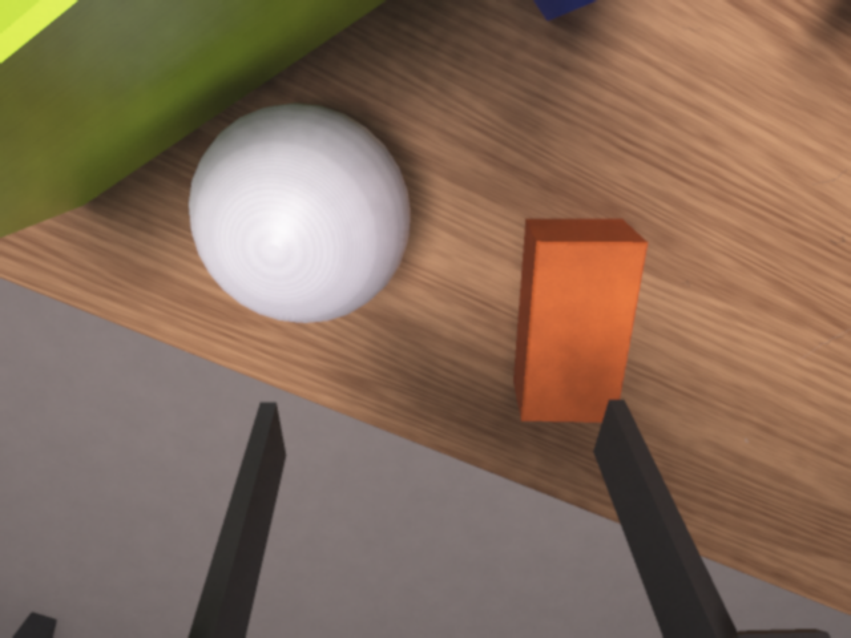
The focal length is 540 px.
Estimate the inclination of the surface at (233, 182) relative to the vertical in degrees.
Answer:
53
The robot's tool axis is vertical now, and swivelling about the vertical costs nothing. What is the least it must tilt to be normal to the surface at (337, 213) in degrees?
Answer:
36
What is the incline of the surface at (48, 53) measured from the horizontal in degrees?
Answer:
90
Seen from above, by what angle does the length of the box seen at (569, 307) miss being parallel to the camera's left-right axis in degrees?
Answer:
90
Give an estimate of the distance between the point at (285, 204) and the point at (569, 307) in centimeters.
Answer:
10
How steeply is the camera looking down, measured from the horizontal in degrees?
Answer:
64
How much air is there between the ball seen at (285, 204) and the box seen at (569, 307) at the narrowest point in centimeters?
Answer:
4
